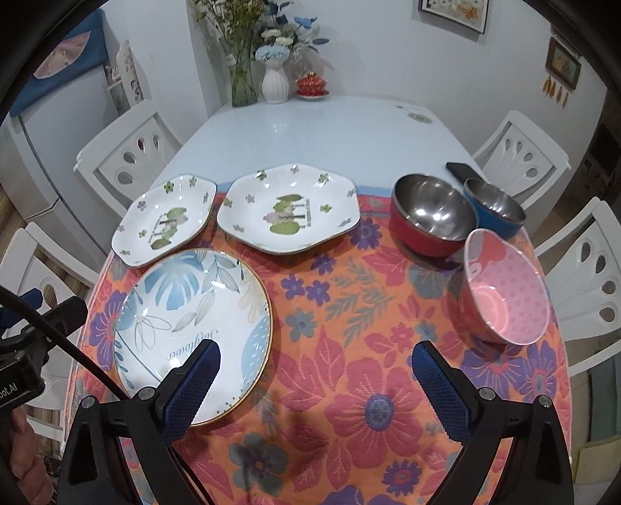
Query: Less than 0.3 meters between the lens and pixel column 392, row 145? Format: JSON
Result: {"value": false}
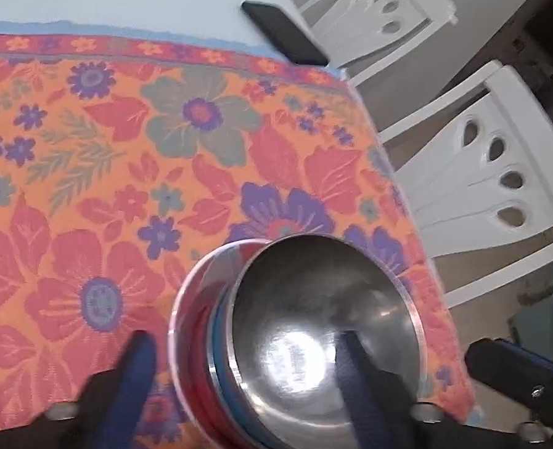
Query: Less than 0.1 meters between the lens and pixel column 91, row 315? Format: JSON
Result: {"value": false}
